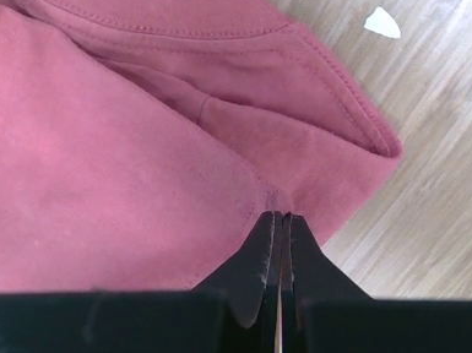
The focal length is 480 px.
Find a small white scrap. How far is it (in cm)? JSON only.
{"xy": [380, 22], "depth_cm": 18.2}
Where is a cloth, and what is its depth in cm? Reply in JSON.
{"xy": [102, 121], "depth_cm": 19.2}
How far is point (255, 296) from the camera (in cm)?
8.4
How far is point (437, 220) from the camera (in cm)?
20.8
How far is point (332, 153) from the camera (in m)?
0.186
